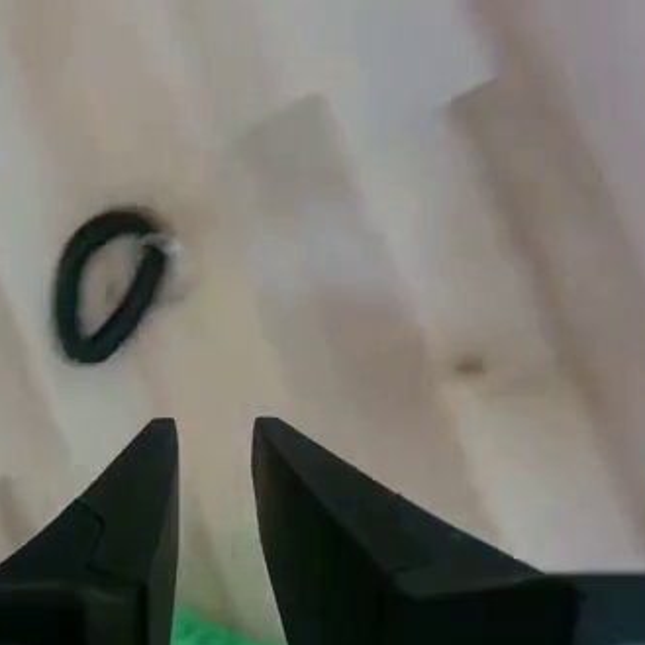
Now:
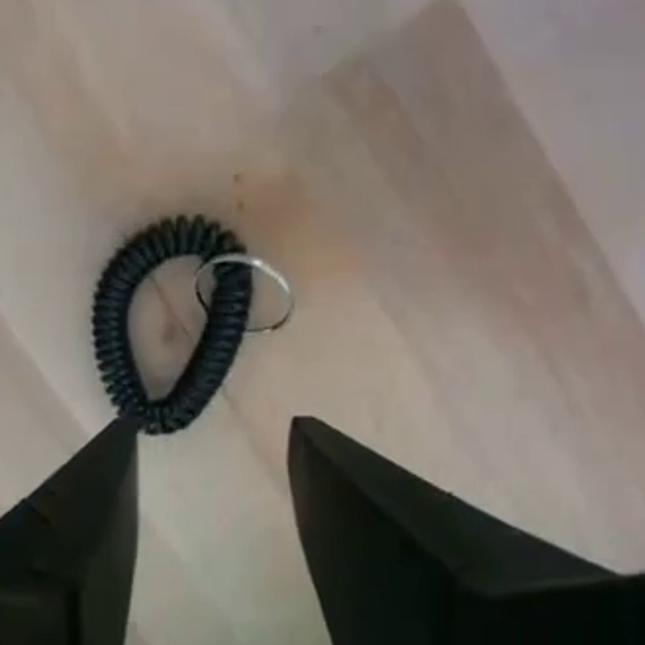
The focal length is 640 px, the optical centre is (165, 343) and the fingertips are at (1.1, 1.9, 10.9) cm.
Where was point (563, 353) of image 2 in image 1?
[367, 347]
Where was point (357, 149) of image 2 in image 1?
[252, 185]
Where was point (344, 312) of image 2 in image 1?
[227, 295]
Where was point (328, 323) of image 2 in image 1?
[216, 301]
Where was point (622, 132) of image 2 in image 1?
[417, 200]
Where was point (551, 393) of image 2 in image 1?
[357, 377]
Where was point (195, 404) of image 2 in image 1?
[113, 343]
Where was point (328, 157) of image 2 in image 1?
[233, 188]
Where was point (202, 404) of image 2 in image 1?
[118, 343]
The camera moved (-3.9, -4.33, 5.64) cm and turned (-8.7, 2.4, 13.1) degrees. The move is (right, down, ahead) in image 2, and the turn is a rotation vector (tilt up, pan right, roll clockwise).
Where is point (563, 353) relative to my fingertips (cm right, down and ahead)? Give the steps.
Same point in image 1: (367, 347)
Lens distortion: small
Corrected for the turn = (367, 347) rotated by (8.7, -2.4, -13.1) degrees = (326, 207)
Disparity in x = 326 - 563 = -237 px
Pixels from centre = 326 - 165 = 161 px
Depth = (focal length * move right - pixels from centre * move ahead) / disparity = (640 * (-3.9) - 161 * 5.64) / (-237) = (-2496 - 908.04) / (-237) = -3404.04 / (-237) = 14.4 cm
Right of the camera = (x - centre x) * depth / focal length = (563 - 165) * 14.4 / 640 = 9.0 cm
Down from the camera = (y - centre y) * depth / focal length = (353 - 343) * 14.4 / 640 = 0.2 cm
From the fingertips = (right, down, depth) - fingertips = (9.0, 0.2, 14.4) - (1.1, 1.9, 10.9) = (7.9, -1.7, 3.5) cm
Would closing now pinch that exact spot? no
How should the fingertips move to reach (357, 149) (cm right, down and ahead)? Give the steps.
Same point in image 1: (252, 185)
Lens distortion: small
Corrected for the turn = (252, 185) rotated by (8.7, -2.4, -13.1) degrees = (178, 65)
Disparity in x = 178 - 357 = -179 px
Pixels from centre = 178 - 165 = 13 px
Depth = (focal length * move right - pixels from centre * move ahead) / disparity = (640 * (-3.9) - 13 * 5.64) / (-179) = (-2496 - 73.32) / (-179) = -2569.32 / (-179) = 14.4 cm
Right of the camera = (x - centre x) * depth / focal length = (357 - 165) * 14.4 / 640 = 4.3 cm
Down from the camera = (y - centre y) * depth / focal length = (149 - 343) * 14.4 / 640 = -4.4 cm
From the fingertips = (right, down, depth) - fingertips = (4.3, -4.4, 14.4) - (1.1, 1.9, 10.9) = (3.2, -6.3, 3.5) cm
Would closing now pinch that exact spot? no
